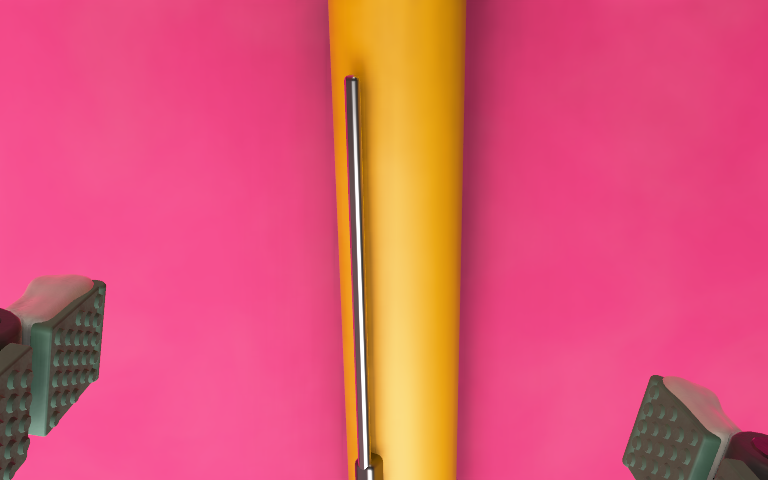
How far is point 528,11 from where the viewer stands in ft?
0.638

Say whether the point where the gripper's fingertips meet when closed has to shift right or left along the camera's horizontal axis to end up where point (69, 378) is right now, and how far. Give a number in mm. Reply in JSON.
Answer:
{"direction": "left", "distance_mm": 57}

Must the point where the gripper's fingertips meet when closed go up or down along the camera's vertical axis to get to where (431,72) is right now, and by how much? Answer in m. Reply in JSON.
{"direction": "up", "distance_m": 0.070}

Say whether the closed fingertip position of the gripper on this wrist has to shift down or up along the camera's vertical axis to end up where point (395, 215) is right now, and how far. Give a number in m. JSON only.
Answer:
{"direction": "up", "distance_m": 0.035}

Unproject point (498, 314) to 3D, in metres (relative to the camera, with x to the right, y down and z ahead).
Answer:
(0.037, 0.024, 0.223)

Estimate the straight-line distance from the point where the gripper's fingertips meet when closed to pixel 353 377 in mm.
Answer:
58

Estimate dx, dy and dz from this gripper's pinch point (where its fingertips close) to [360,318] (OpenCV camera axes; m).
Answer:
(-0.005, -0.008, 0.038)

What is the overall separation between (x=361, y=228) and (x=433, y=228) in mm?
20

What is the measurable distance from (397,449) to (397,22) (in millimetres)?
121

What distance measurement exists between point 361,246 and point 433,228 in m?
0.020

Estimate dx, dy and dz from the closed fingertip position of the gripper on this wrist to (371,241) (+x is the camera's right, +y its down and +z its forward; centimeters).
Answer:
(-0.2, -2.9, 3.6)

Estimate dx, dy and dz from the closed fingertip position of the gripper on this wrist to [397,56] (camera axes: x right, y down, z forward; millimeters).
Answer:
(5, -73, 18)

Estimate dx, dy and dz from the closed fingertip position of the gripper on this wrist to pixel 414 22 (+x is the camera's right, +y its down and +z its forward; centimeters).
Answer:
(0.9, -8.1, 1.6)

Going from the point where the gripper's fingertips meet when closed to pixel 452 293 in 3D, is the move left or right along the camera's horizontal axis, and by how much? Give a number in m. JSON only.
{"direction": "right", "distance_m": 0.021}

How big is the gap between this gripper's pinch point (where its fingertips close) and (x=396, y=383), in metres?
0.050

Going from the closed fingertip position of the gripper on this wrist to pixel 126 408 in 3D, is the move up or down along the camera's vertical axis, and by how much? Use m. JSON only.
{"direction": "down", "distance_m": 0.028}

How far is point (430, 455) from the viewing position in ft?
0.674

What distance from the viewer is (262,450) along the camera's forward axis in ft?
0.774

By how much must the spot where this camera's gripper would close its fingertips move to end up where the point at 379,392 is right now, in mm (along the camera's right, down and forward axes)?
(0, 15, 51)

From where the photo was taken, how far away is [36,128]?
20.1cm
